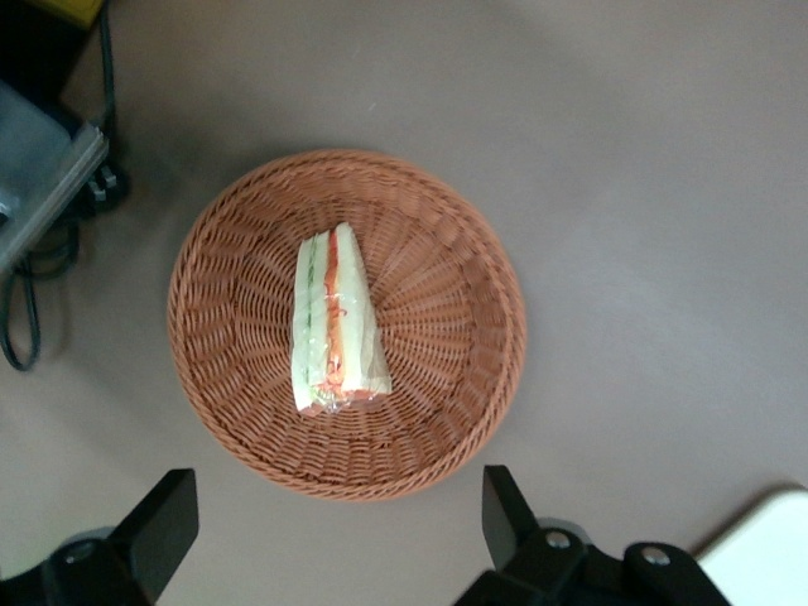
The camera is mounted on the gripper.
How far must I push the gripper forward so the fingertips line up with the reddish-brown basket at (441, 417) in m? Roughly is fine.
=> 0.27 m
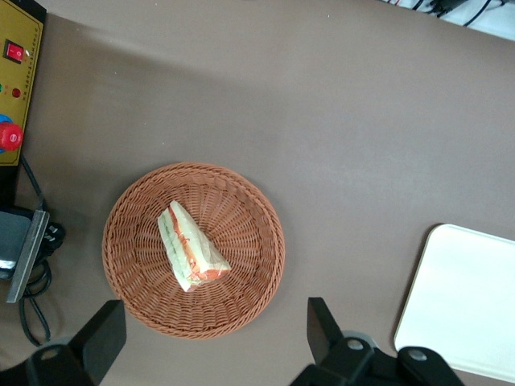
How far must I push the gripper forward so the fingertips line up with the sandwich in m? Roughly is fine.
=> 0.28 m
